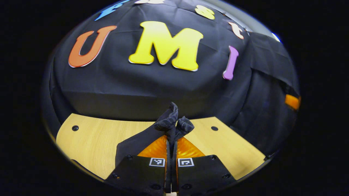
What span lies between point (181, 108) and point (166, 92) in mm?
153

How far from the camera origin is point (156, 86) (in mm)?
401

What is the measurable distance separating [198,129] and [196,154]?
0.396 metres

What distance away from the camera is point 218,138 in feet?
1.222

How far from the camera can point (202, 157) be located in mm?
63

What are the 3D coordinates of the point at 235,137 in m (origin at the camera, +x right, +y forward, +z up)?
(0.369, 0.376, -0.262)

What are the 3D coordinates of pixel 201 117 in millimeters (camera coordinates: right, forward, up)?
(214, 613, -154)

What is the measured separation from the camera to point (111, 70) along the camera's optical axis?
1.013ft

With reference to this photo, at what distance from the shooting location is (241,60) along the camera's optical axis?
0.467 meters

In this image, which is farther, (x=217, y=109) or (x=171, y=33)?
(x=217, y=109)

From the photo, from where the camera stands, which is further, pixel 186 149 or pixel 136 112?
pixel 136 112

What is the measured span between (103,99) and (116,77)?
0.151 m

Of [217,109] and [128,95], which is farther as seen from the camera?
[217,109]

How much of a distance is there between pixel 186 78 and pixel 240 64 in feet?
1.660

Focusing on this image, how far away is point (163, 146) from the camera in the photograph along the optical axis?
99mm

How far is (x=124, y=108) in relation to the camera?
405 millimetres

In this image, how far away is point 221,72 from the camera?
0.469 m

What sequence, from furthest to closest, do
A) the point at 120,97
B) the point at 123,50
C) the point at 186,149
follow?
the point at 120,97
the point at 123,50
the point at 186,149

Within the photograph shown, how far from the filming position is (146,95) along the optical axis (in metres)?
0.407

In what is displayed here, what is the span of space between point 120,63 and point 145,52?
128mm

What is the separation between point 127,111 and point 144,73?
0.246 metres

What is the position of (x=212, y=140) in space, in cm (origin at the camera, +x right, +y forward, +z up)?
(19.8, 35.9, -23.5)

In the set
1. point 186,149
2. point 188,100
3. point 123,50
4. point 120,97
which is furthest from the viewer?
point 188,100
